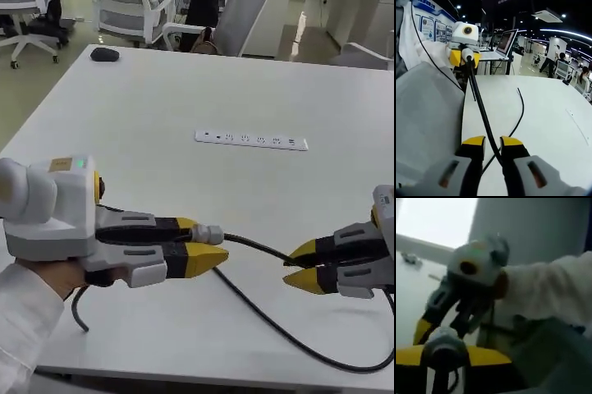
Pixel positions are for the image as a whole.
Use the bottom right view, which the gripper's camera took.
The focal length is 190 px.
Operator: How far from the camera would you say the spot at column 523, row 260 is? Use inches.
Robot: 96.8 in
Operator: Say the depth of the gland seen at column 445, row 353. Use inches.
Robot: 3.8 in
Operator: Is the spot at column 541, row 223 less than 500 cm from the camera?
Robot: Yes
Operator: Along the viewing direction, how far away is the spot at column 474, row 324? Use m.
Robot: 0.271 m
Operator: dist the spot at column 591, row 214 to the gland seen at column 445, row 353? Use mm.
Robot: 2752 mm
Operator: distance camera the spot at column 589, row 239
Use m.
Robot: 2.239 m
